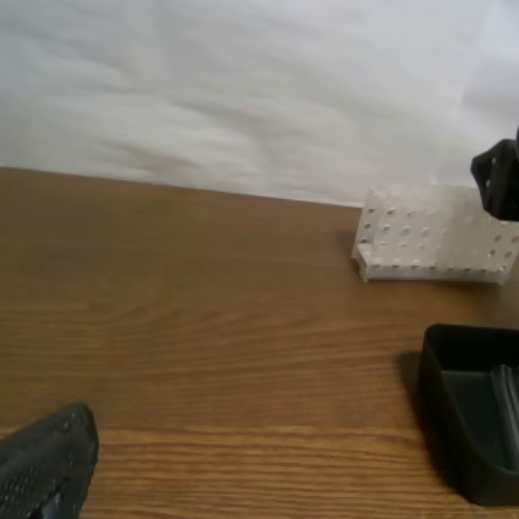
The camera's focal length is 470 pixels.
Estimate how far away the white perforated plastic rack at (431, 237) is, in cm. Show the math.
Actual size ~ 10.1 cm
Opposite edges: (443, 279), (445, 186)
Apparent size = sqrt((445 - 443)**2 + (279 - 186)**2) = 93 px
Distance from the camera = focal length * actual size / apparent size = 470 * 10.1 / 93 = 51.0 cm
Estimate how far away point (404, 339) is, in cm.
42.6
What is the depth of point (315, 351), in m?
0.391
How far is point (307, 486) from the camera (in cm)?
28.4
